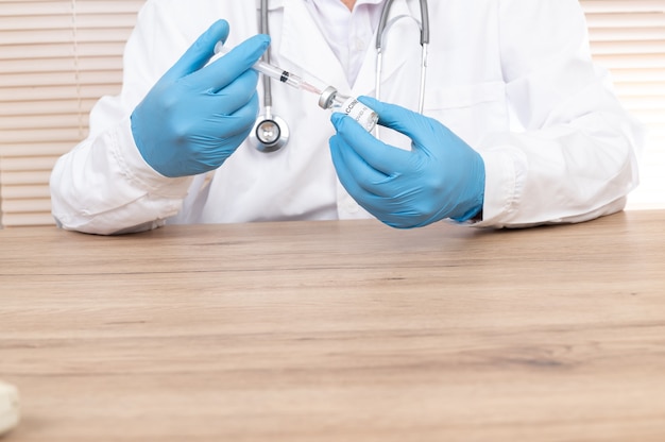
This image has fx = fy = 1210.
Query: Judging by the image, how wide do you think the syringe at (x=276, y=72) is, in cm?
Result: 1.2 cm
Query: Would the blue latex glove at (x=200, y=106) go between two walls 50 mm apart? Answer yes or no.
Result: no
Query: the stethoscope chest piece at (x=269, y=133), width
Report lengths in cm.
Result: 4.6 cm
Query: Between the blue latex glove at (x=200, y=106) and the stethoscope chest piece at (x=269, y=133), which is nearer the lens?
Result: the blue latex glove
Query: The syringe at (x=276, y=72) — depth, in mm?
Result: 1220 mm
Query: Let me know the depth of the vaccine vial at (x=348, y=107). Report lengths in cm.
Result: 115.2 cm
